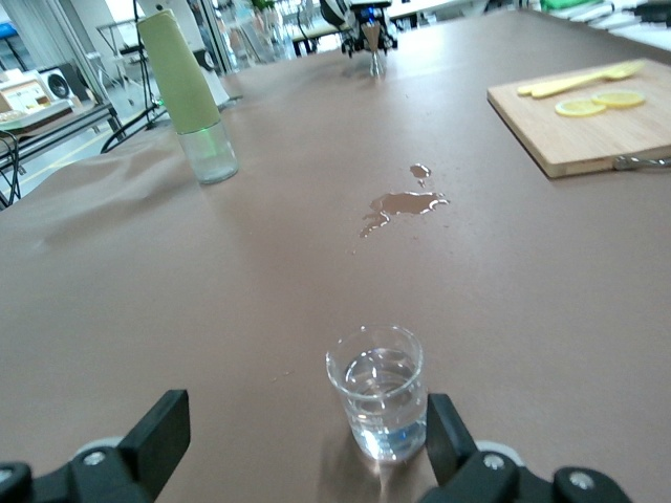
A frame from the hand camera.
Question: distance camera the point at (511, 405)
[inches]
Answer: ~9.1 in

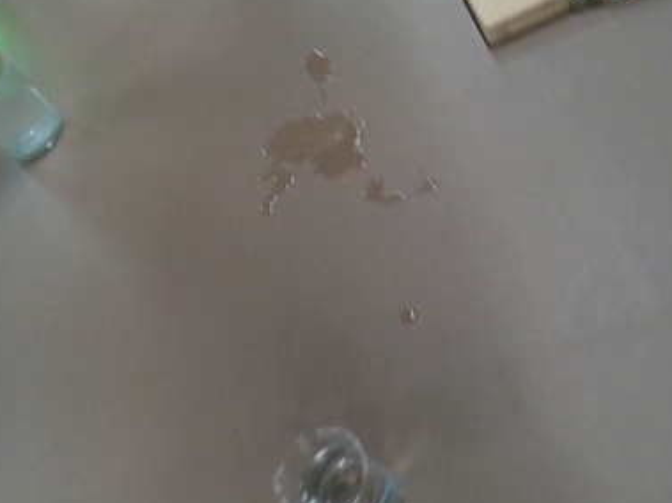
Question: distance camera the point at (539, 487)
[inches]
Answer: ~13.4 in

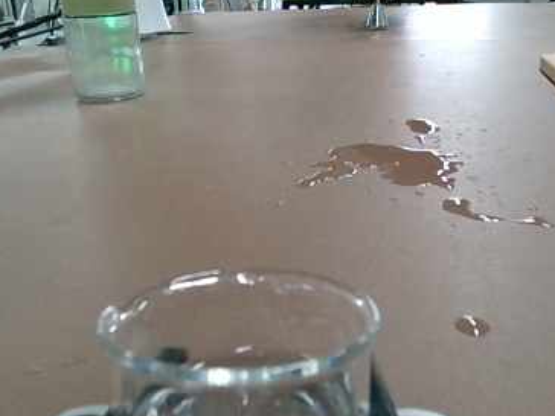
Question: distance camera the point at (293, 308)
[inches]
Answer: ~8.3 in

